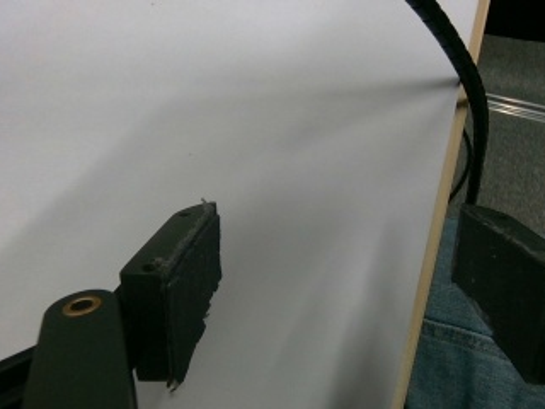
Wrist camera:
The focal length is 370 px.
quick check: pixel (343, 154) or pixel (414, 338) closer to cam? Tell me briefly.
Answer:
pixel (414, 338)
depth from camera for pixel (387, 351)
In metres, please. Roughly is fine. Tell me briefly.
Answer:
Close to 0.13 m.
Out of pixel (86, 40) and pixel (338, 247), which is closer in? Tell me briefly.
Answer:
The nearer one is pixel (338, 247).
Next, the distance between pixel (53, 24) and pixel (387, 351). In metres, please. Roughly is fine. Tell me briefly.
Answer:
0.33 m or so.
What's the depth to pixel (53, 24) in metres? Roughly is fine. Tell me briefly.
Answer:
Around 0.30 m.
